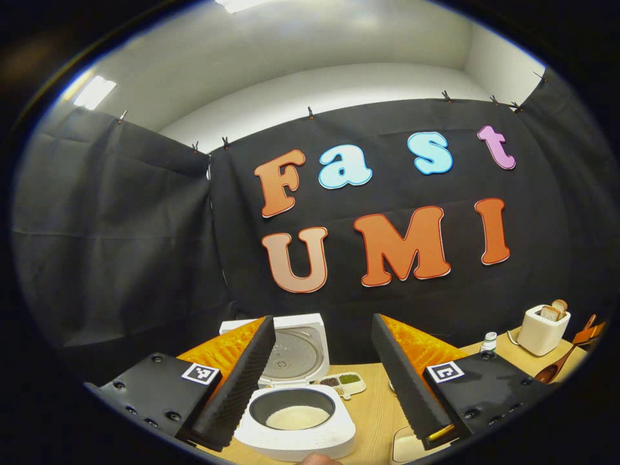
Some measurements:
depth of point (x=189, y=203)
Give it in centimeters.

It's roughly 93.9 centimeters from the lens.

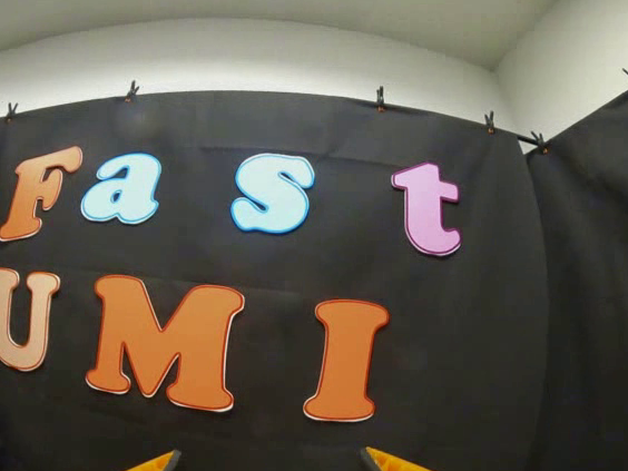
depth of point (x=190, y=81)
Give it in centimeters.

It's roughly 112.8 centimeters from the lens.

